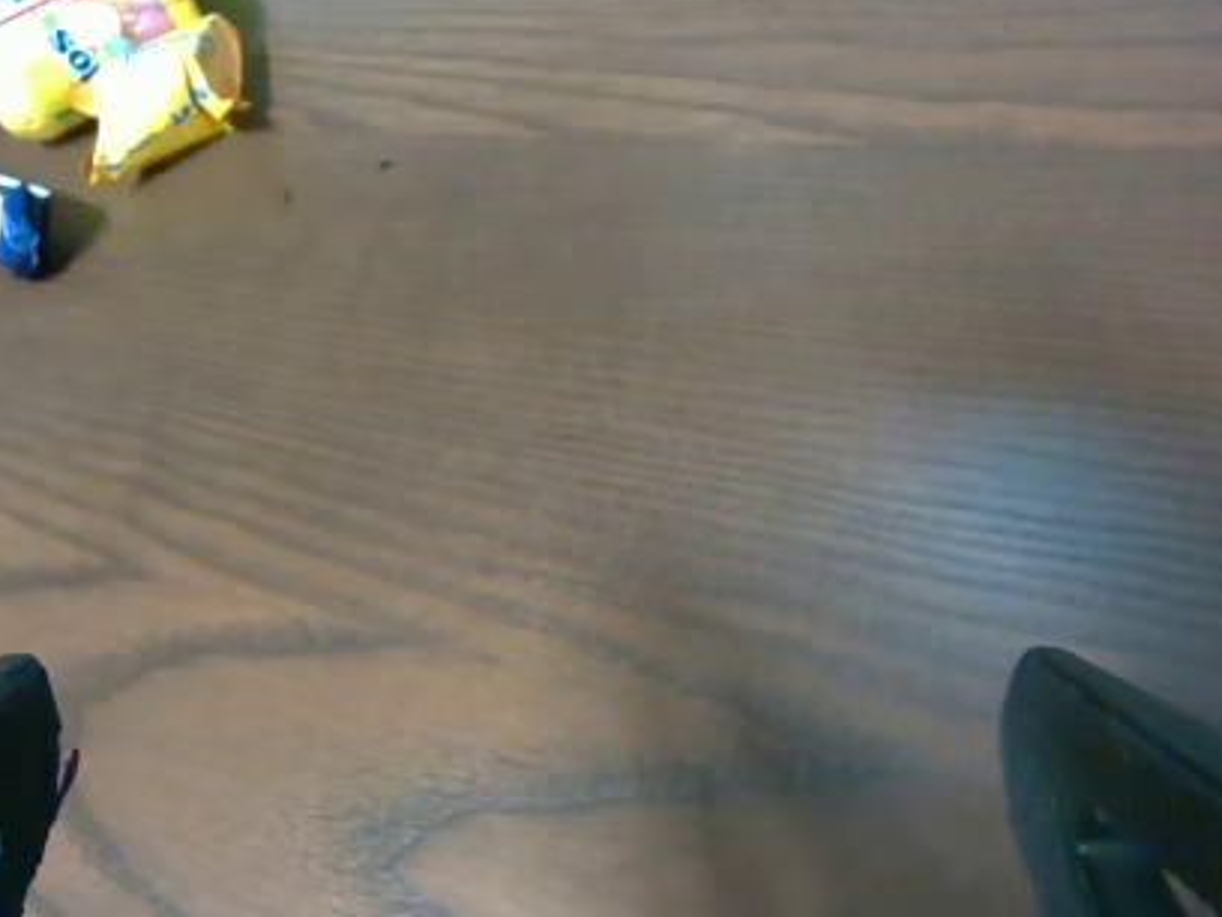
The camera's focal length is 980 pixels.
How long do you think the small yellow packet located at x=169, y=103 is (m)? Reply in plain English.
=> 0.061 m.
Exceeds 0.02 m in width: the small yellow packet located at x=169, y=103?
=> yes
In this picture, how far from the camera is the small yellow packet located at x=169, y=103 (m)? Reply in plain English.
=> Estimated at 0.364 m.
